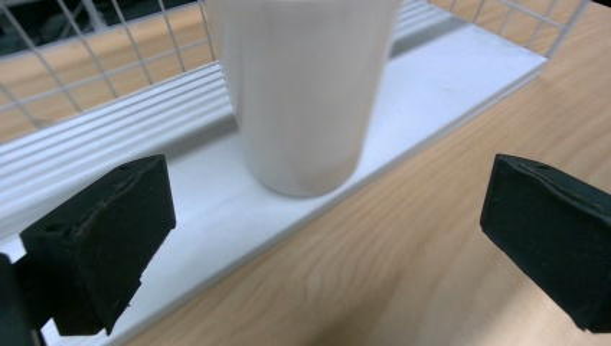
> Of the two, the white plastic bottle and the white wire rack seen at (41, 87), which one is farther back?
the white wire rack
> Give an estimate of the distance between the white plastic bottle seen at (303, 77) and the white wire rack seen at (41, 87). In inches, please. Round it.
approximately 10 inches
